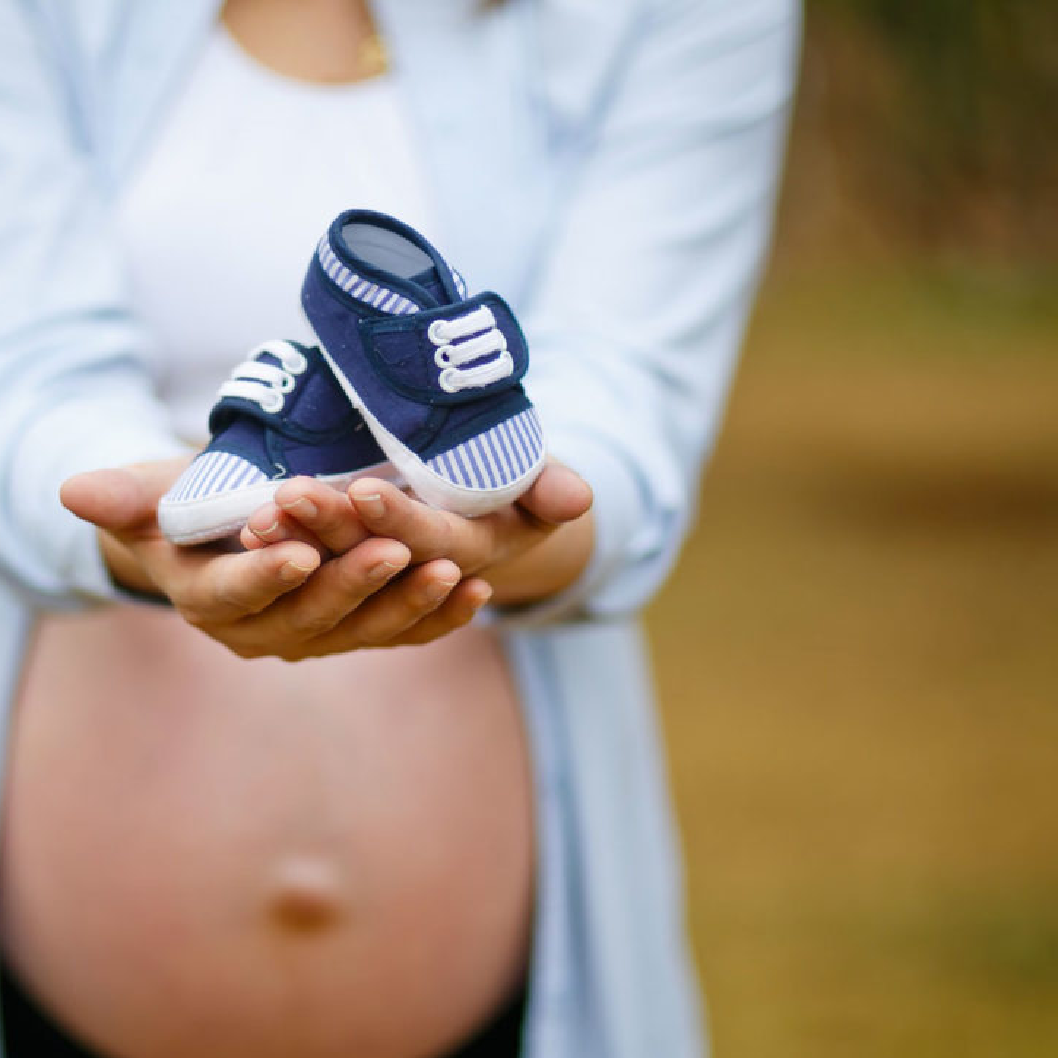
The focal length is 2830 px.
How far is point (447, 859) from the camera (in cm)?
97.2
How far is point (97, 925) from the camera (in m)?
0.970
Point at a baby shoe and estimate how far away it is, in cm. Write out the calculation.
Location: (425, 364)
Edges: (335, 221), (512, 499)
Apparent size = √((512 − 335)² + (499 − 221)²) = 330 px
Real size ≈ 9.5 cm
Distance from the camera = focal length × real size / apparent size = 2830 × 9.5 / 330 = 81.5 cm
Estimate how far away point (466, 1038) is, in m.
1.011
